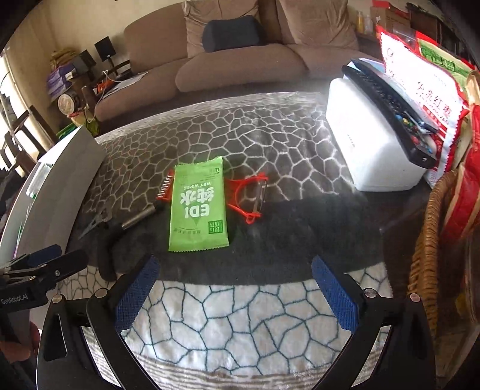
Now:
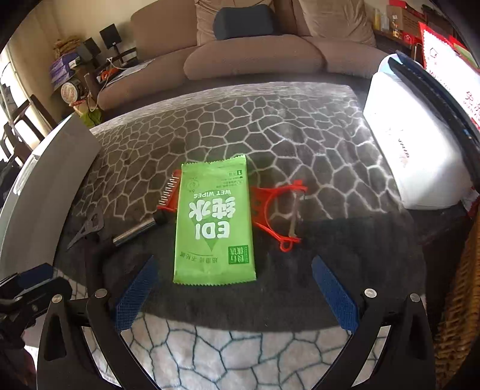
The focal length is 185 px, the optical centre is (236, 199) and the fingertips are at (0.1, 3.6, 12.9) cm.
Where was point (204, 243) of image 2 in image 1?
[191, 220]
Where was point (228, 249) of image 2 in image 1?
[208, 223]
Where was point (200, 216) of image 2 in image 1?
[188, 201]
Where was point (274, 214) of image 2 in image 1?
[244, 198]
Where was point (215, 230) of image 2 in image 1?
[199, 211]
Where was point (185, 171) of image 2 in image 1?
[177, 171]
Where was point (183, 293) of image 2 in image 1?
[175, 258]
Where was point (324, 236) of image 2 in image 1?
[282, 213]
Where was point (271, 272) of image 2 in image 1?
[240, 239]
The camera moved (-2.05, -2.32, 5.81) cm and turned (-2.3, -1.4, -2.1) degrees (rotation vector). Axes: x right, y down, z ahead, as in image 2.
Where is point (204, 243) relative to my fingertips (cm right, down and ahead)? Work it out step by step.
Match in image 1: (191, 220)
Lens distortion: small
Without the rotation = (191, 220) rotated by (2.3, 1.4, 2.1) degrees = (195, 211)
Parallax in y = 211 - 243 = -32 px
Pixels from centre = 211 - 199 = 12 px
Depth = (focal length * move down - pixels from centre * move ahead) / parallax = (185 * (-2.32) - 12 * 5.81) / (-32) = (-429.2 - 69.72) / (-32) = -498.92 / (-32) = 15.6 cm
Right of the camera = (x - centre x) * depth / focal length = (204 - 236) * 15.6 / 185 = -2.7 cm
Down from the camera = (y - centre y) * depth / focal length = (243 - 199) * 15.6 / 185 = 3.7 cm
From the fingertips = (right, down, depth) - fingertips = (-2.7, 3.7, 15.6) - (0.1, 3.6, 12.9) = (-2.8, 0.1, 2.7) cm
If I closed now, would that point be between the fingertips? no
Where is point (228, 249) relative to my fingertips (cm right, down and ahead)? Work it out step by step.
Match in image 1: (208, 223)
Lens distortion: small
Without the rotation = (208, 223) rotated by (2.3, 1.4, 2.1) degrees = (212, 214)
Parallax in y = 214 - 249 = -35 px
Pixels from centre = 214 - 199 = 15 px
Depth = (focal length * move down - pixels from centre * move ahead) / parallax = (185 * (-2.32) - 15 * 5.81) / (-35) = (-429.2 - 87.15) / (-35) = -516.35 / (-35) = 14.8 cm
Right of the camera = (x - centre x) * depth / focal length = (228 - 236) * 14.8 / 185 = -0.6 cm
Down from the camera = (y - centre y) * depth / focal length = (249 - 199) * 14.8 / 185 = 4.0 cm
From the fingertips = (right, down, depth) - fingertips = (-0.6, 4.0, 14.8) - (0.1, 3.6, 12.9) = (-0.7, 0.4, 1.9) cm
If I closed now, would that point be between the fingertips? no
